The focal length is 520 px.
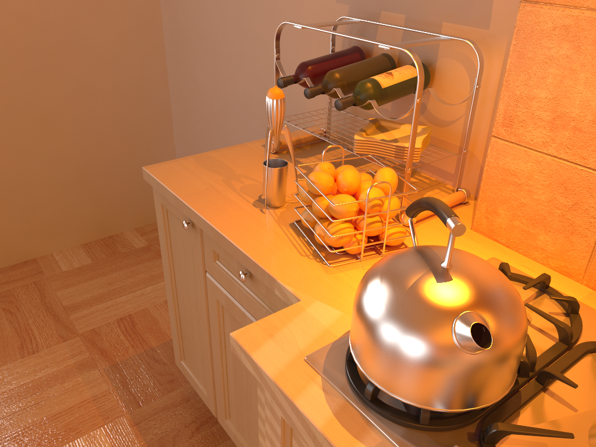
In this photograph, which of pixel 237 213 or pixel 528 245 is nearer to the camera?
pixel 528 245

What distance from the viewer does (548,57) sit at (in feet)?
3.02

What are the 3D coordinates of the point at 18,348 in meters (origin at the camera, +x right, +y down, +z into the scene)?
(-1.10, 0.49, 2.04)

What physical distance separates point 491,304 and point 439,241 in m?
0.47

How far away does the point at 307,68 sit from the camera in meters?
1.35

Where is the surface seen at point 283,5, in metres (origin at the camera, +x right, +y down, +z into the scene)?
(-0.05, -0.73, 1.72)

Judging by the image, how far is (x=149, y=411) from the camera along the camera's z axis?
179 cm

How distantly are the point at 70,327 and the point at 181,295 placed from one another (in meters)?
0.85

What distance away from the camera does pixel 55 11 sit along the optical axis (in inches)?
86.9

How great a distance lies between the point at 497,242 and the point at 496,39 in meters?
0.45

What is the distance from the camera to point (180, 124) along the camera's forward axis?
8.77 feet

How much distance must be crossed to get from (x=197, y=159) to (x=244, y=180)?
20 cm

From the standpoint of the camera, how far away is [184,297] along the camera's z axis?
61.3 inches

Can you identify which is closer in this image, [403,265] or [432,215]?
[403,265]

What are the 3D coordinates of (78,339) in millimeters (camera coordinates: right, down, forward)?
(-889, 470, 2089)

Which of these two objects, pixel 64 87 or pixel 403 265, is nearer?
pixel 403 265

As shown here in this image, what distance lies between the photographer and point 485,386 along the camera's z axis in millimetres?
651

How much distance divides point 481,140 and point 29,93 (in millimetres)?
1958

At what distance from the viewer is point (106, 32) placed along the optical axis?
2365 millimetres

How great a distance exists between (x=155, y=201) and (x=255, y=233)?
48 centimetres

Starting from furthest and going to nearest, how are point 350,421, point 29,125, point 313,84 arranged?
1. point 29,125
2. point 313,84
3. point 350,421

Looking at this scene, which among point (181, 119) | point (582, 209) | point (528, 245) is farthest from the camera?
point (181, 119)

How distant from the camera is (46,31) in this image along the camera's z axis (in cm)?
222
